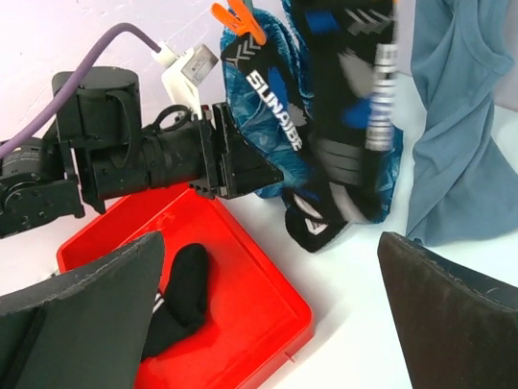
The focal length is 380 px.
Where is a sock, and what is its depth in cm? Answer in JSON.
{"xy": [178, 309], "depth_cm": 58.1}
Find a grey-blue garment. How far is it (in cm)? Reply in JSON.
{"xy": [469, 196], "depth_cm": 52.5}
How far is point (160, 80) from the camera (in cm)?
72.0
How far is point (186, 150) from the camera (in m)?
0.377
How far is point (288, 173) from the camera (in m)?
0.490
